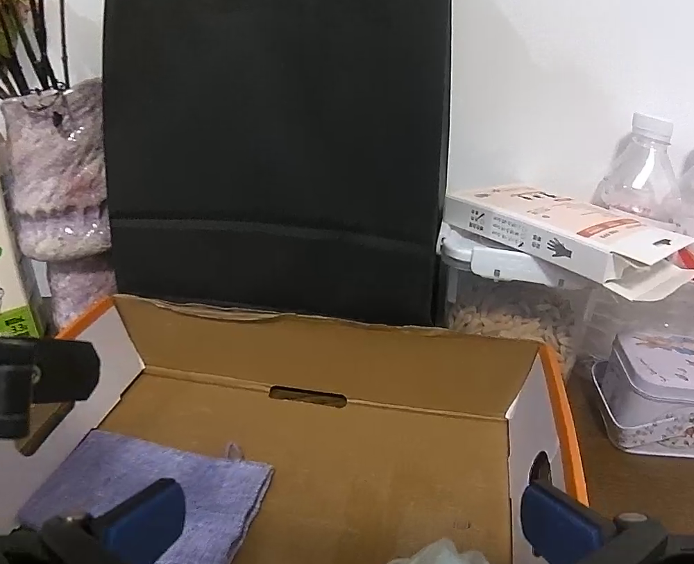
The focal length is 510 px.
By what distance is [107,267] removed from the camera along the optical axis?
16.75 inches

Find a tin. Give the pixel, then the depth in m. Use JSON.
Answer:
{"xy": [670, 403], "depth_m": 0.296}

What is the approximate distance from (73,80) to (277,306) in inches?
13.39

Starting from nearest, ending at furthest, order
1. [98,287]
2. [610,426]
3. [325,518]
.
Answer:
[325,518] < [610,426] < [98,287]

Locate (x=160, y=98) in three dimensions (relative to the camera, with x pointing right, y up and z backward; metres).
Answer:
(-0.130, 0.133, -0.333)

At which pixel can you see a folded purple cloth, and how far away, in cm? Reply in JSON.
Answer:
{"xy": [218, 505], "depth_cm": 26.5}

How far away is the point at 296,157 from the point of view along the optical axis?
0.33m

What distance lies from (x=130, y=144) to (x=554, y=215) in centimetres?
30.0

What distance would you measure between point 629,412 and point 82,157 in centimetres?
45.2

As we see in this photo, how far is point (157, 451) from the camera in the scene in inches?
12.16

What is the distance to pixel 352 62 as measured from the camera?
0.949 ft

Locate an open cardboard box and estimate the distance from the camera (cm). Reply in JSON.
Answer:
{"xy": [326, 348], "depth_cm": 35.7}

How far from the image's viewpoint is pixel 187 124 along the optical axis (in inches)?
13.22

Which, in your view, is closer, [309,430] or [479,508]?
[479,508]

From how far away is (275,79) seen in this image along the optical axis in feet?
1.01

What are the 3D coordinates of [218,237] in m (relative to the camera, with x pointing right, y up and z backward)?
(-0.091, 0.033, -0.362)

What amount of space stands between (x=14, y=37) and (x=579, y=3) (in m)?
0.45

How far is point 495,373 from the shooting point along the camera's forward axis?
0.34 metres

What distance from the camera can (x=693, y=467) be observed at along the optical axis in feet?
0.98

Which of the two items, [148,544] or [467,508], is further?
[467,508]
